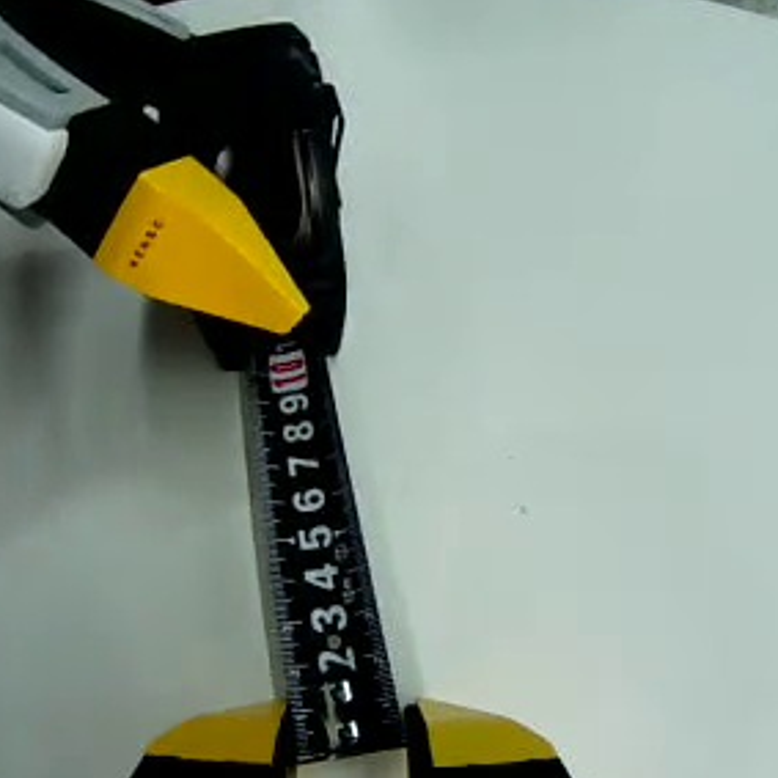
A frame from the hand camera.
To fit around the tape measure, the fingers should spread 2.4 cm.
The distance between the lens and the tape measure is 11.7 cm.
